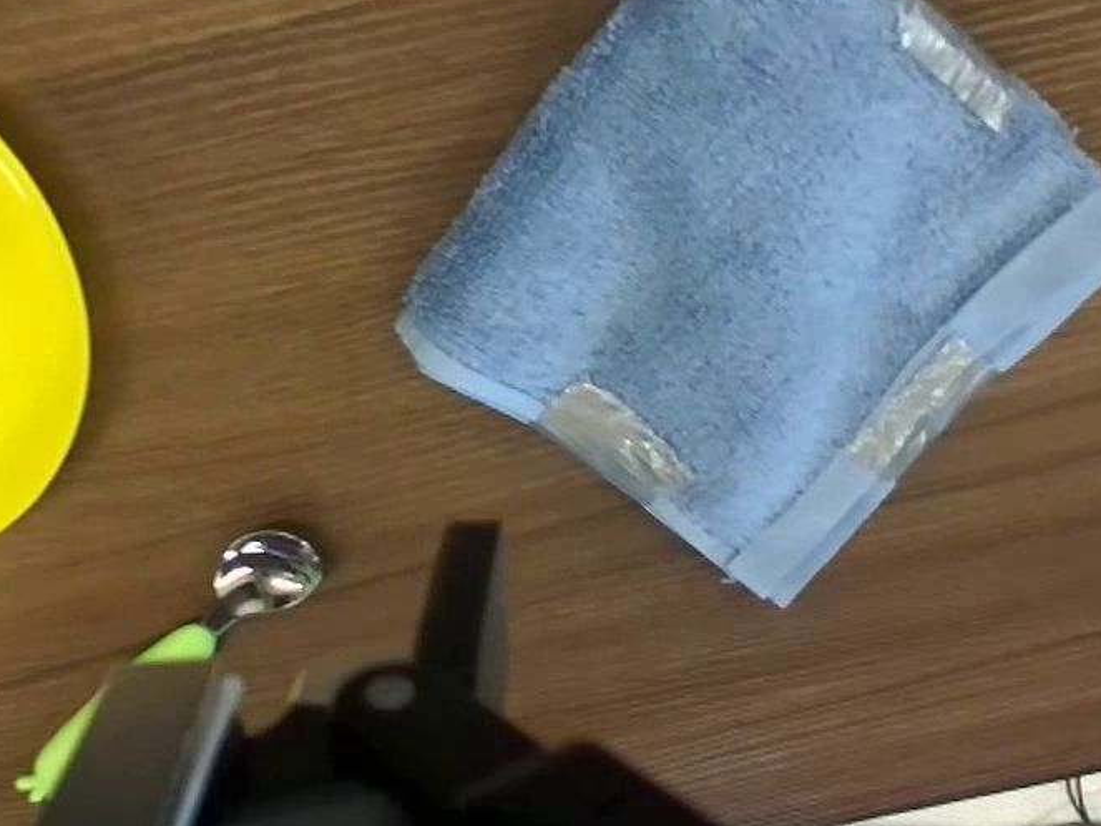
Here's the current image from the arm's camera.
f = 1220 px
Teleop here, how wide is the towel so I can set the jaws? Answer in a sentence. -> The towel is roughly 6.4 inches across.
